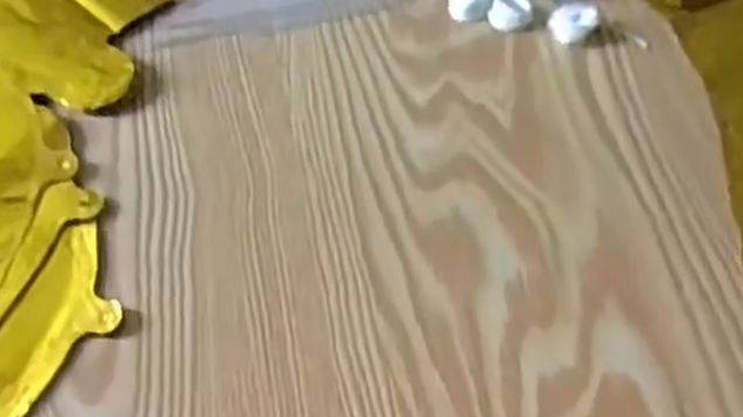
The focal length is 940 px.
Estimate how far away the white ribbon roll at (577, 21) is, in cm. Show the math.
Endpoints: (547, 23), (600, 23)
Real size: about 2.7 cm
Apparent size = 600 - 547 = 53 px
Distance = focal length * real size / apparent size = 940 * 2.7 / 53 = 47.9 cm
